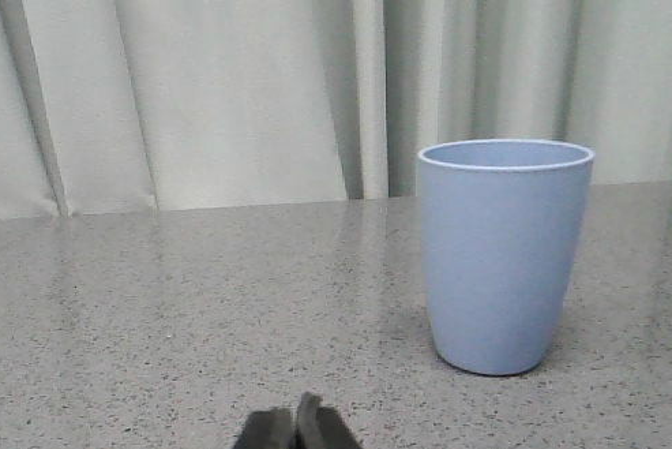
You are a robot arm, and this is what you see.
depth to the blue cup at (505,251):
29.5 centimetres
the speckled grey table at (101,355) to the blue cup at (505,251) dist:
22.0 centimetres
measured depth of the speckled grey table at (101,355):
37.2 centimetres
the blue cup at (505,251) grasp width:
6.9 centimetres
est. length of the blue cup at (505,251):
12.1 centimetres
